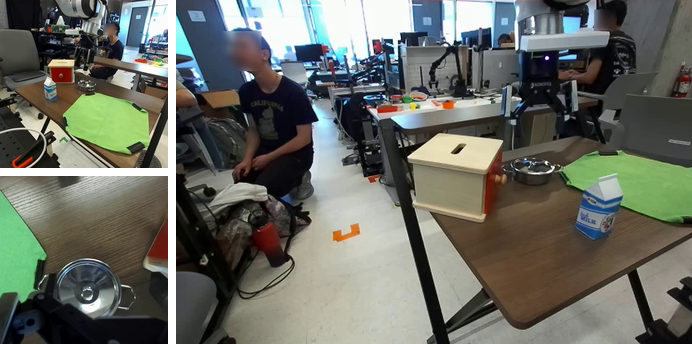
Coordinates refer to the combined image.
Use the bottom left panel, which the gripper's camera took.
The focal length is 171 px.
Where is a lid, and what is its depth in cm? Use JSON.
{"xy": [94, 276], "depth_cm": 25.8}
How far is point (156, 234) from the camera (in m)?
0.272
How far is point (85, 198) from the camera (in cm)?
27.1
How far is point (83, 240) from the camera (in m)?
0.277
